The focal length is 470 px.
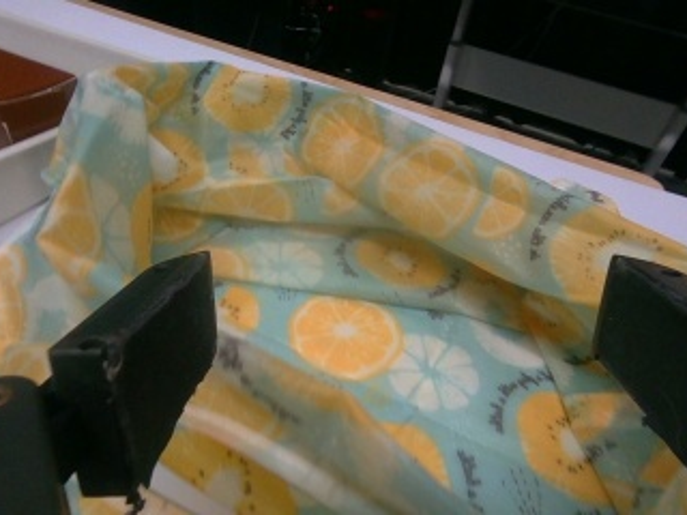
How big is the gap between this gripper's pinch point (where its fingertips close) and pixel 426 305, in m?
0.127

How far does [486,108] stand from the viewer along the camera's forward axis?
2045 mm

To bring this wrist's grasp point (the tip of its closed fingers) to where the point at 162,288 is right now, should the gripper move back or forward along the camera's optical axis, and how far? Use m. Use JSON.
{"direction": "back", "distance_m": 0.033}

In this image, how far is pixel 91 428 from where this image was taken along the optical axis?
6.3cm

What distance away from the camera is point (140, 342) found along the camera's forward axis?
6.7 cm

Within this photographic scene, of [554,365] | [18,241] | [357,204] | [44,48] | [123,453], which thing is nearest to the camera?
[123,453]

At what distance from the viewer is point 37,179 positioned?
242 mm

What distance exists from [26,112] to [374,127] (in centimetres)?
17.1

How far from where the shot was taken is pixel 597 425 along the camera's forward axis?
7.43 inches

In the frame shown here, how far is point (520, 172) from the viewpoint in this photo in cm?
19.8

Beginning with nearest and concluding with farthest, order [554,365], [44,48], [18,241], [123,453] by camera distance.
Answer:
[123,453] < [18,241] < [554,365] < [44,48]

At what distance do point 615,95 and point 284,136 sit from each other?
1.622 m

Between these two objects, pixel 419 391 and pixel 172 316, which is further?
pixel 419 391

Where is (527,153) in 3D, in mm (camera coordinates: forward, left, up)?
(405, -162, 92)

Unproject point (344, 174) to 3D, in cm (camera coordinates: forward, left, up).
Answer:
(24.4, -0.1, 4.3)

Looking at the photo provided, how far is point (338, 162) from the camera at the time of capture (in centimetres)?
24.6

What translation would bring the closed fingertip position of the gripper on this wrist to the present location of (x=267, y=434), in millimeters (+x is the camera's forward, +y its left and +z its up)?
(36, 36, -48)

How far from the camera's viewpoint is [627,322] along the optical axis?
8.4 centimetres

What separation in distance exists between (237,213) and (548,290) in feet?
0.516

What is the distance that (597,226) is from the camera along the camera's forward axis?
0.180 meters

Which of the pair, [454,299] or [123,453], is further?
[454,299]

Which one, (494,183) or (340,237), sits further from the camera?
(340,237)

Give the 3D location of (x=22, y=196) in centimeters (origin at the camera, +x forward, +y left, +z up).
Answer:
(23.9, 16.2, 3.1)

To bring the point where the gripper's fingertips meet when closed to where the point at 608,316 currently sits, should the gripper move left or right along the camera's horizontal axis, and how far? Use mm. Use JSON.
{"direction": "right", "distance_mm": 40}

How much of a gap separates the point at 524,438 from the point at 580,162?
14.23 inches

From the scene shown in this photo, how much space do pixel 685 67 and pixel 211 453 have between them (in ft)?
6.133

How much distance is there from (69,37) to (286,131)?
207 mm
